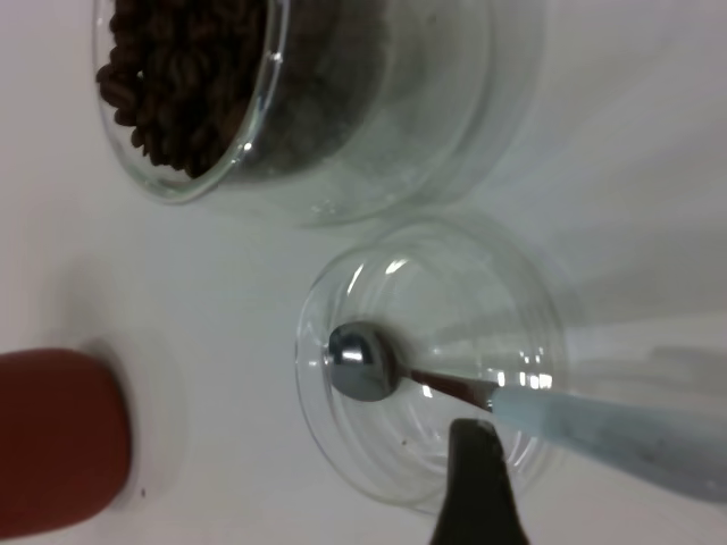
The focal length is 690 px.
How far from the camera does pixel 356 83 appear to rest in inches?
6.76

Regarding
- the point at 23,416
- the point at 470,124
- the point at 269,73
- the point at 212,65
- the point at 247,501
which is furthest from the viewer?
the point at 23,416

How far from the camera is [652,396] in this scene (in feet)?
0.526

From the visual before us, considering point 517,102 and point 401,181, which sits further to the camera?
point 401,181

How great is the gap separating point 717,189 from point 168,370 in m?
0.247

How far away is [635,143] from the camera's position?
0.526ft

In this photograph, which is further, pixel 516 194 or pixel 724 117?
pixel 516 194

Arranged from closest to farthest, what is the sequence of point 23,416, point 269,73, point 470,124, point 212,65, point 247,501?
point 269,73, point 212,65, point 470,124, point 247,501, point 23,416

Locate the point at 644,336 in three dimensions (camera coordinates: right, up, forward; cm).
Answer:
(6.6, -1.3, 16.1)

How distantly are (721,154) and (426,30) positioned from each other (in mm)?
87

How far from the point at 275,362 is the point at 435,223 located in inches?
3.69

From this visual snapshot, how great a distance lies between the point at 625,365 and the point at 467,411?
49mm

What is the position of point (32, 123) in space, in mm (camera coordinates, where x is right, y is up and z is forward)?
(-201, 96, 431)

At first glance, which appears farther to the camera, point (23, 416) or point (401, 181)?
point (23, 416)

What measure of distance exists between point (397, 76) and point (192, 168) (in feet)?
0.211

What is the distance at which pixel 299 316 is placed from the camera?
25.1 cm

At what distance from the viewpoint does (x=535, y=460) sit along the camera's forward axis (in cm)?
18.3

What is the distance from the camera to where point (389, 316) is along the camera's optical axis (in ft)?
0.713

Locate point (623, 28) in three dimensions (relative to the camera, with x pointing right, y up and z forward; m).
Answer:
(0.061, 0.058, 0.161)

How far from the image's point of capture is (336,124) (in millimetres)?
172

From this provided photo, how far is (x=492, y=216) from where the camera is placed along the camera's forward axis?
0.621ft

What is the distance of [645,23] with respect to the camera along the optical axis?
15.8cm

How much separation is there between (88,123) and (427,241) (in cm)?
24.5
